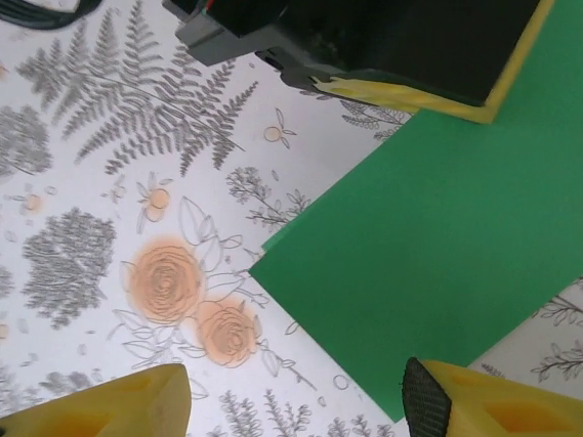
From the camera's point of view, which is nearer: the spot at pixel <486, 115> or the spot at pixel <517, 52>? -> the spot at pixel <517, 52>
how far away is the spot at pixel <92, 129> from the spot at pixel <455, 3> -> around 20.4 cm
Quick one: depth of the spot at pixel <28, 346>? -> around 20.9 cm
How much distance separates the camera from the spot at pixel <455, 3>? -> around 8.7 cm
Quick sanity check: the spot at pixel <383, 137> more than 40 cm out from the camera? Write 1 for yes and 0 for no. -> 0
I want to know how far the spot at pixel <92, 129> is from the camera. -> around 22.7 cm
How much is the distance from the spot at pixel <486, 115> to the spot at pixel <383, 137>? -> around 6.8 cm
